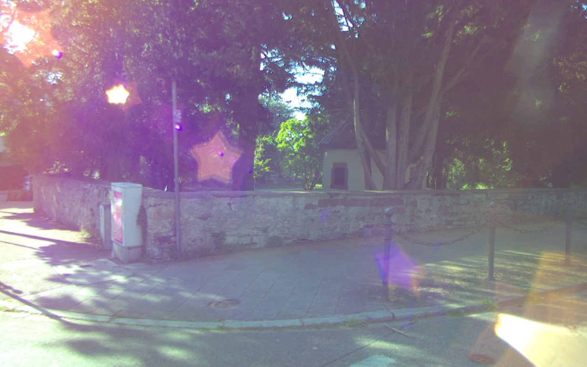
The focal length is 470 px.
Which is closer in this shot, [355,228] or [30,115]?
[355,228]

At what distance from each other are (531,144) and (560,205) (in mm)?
6656

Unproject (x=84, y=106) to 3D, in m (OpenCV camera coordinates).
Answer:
(-6.44, -2.27, 13.91)

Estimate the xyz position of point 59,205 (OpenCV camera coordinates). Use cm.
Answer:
(-723, 67, 1394)

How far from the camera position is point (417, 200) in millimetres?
10604

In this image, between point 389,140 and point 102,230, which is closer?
point 102,230

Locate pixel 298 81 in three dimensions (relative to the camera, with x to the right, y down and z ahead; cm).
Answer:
(13, -298, 1419)

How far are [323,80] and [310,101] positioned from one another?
0.76 metres

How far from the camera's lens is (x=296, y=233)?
8879mm

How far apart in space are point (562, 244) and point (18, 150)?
14.0 metres

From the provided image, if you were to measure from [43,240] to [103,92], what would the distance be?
291 inches

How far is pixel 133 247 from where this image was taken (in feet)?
24.6

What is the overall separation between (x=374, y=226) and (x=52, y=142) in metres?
9.22

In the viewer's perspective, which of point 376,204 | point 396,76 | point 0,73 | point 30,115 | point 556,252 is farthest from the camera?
point 30,115

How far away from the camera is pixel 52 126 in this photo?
13071 mm

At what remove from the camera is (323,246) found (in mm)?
8479

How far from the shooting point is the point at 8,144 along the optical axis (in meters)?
14.0

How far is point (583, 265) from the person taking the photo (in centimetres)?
744

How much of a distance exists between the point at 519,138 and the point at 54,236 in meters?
17.4

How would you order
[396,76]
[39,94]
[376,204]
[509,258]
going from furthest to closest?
[39,94]
[396,76]
[376,204]
[509,258]

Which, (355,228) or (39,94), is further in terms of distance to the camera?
(39,94)

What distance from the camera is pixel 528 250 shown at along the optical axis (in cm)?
872

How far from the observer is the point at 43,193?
1631 cm
